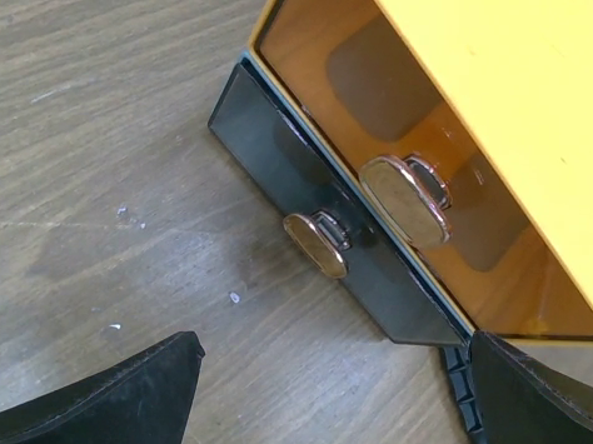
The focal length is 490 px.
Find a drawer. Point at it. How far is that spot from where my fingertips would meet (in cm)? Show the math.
Where the fingertips would meet: at (331, 343), depth ≈ 14.9 cm
Drawer: at (250, 121), depth ≈ 22.5 cm
Forward = object depth − fingertip depth = 22.5 − 14.9 = 7.6 cm
Right of the fingertips ≈ -4.0 cm
Down from the fingertips ≈ -9.2 cm
Total distance = √(forward² + right² + down²) = √(7.6² + (-4.0)² + (-9.2)²) = 12.6 cm
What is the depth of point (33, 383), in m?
0.21
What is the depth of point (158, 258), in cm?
24.1
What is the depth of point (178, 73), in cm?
25.3
